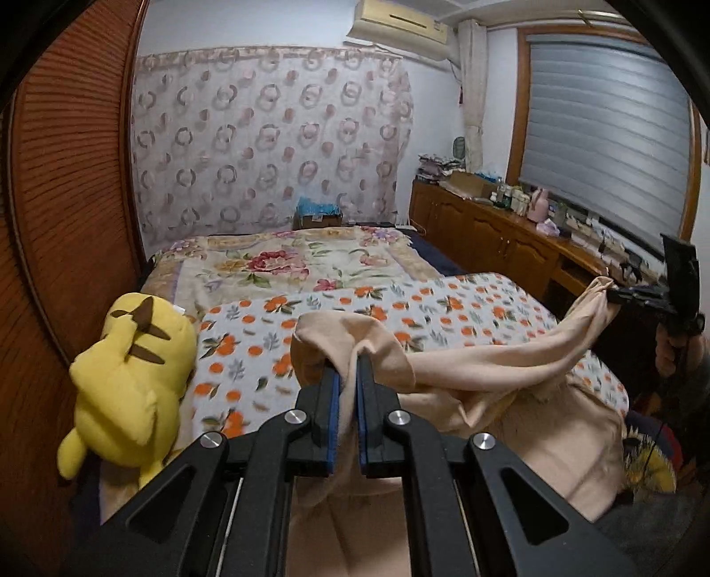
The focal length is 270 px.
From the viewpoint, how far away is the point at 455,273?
119.0 cm

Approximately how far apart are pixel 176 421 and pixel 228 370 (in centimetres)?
27.6

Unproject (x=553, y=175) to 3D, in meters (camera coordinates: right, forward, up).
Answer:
(1.451, 1.406, 0.880)

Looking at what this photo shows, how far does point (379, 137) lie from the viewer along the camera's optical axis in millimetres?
1940

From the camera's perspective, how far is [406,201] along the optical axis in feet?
7.732

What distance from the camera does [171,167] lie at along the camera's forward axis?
151.6cm

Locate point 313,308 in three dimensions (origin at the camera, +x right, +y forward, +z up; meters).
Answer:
(-0.060, 0.453, -0.016)

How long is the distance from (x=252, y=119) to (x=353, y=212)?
1126 mm

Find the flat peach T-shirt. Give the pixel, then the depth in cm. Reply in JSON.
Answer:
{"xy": [488, 369], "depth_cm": 13.3}

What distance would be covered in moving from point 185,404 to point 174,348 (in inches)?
5.19

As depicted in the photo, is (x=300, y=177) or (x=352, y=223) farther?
(x=352, y=223)

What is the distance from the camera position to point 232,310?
16.83 inches

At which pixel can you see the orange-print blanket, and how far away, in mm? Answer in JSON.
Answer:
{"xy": [443, 301], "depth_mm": 495}

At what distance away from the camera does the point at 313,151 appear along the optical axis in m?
1.870

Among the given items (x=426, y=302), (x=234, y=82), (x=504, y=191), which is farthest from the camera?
(x=504, y=191)

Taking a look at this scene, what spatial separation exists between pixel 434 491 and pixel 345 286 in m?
0.977

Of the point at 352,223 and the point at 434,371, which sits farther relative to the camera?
the point at 352,223

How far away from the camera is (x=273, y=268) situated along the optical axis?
1.120 m

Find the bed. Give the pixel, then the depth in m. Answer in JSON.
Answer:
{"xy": [284, 266], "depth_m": 1.145}

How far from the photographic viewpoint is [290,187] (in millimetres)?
1961
